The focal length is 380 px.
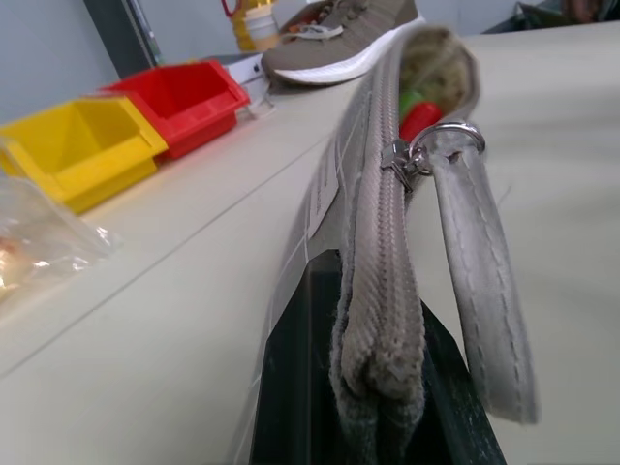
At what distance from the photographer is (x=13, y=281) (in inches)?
10.53

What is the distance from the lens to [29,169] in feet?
1.083

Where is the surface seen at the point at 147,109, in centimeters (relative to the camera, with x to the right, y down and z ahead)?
(-16.9, -12.8, 39.4)

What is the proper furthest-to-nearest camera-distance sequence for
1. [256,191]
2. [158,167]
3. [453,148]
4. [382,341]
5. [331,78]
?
[331,78]
[158,167]
[256,191]
[453,148]
[382,341]

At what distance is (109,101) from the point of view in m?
0.402

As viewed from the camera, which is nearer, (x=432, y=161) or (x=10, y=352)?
(x=432, y=161)

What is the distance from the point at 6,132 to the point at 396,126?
491 mm

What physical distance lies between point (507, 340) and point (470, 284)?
0.035 feet

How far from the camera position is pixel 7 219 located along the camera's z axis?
0.281 meters

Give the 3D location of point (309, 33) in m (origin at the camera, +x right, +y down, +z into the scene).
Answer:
(-0.001, -0.278, 0.527)

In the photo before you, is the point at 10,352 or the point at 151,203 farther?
the point at 151,203

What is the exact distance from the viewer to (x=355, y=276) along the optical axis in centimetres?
6.3

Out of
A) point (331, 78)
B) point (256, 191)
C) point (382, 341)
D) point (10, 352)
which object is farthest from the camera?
point (331, 78)

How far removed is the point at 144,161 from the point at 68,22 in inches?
25.11

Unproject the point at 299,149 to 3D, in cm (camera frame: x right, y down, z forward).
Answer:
(-1.0, -8.3, 37.7)

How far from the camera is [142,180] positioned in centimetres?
40.9

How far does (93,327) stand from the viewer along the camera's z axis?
0.225m

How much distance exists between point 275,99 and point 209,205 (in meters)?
0.282

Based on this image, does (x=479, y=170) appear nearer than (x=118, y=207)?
Yes

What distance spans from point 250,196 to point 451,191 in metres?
0.259

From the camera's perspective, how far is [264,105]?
0.514 metres

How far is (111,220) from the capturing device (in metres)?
0.345
